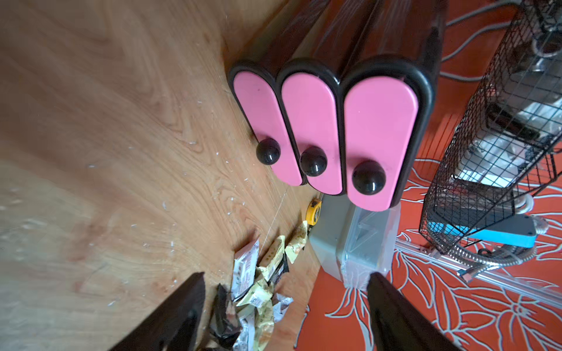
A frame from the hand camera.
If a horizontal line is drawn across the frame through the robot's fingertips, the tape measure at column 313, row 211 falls above it.
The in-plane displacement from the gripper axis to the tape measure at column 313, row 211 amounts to 7.6 centimetres right and 23.4 centimetres down.
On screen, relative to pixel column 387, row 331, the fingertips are higher.
